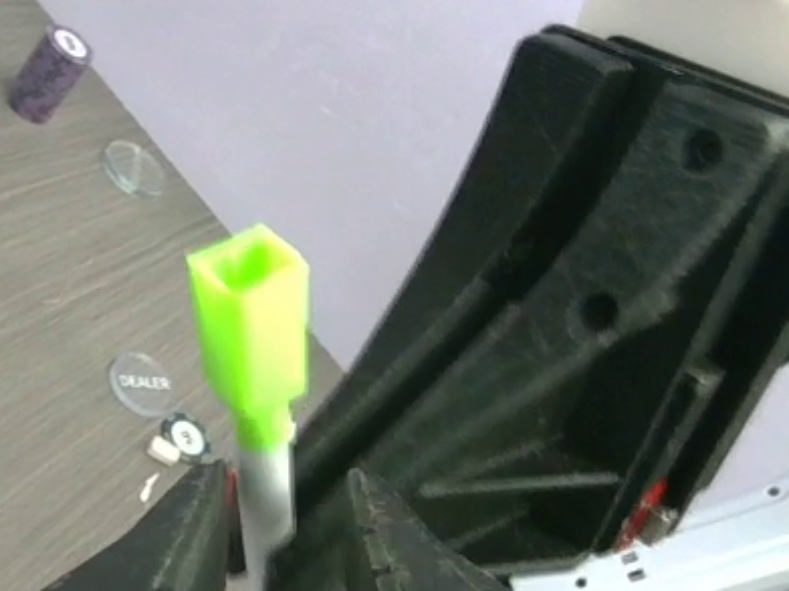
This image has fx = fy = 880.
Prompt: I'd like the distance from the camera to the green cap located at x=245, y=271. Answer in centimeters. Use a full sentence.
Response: Relative to the camera, the green cap located at x=245, y=271 sits at a depth of 12.2 cm.

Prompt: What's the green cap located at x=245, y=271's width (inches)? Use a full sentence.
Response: The green cap located at x=245, y=271 has a width of 0.6 in.

